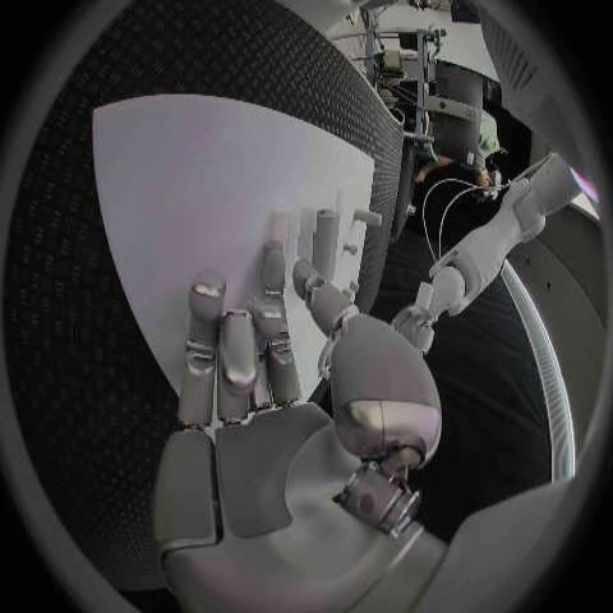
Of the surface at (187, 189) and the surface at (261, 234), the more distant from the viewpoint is the surface at (261, 234).
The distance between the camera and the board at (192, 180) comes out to 7.5 centimetres.
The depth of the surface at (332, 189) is 18.9 centimetres.
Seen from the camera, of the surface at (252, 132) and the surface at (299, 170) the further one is the surface at (299, 170).
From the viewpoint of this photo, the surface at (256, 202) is 11.5 centimetres away.
